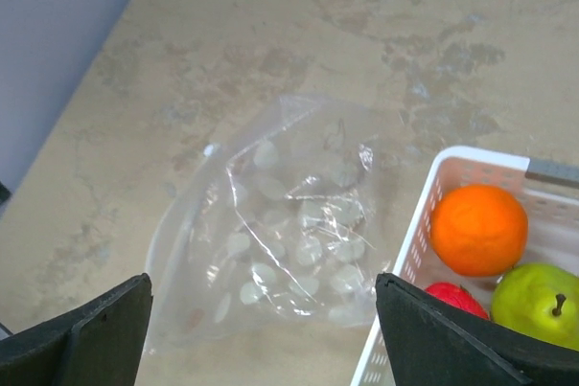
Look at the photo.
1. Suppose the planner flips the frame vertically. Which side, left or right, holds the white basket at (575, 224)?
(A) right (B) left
(A) right
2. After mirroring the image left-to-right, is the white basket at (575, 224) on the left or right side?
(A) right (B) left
(B) left
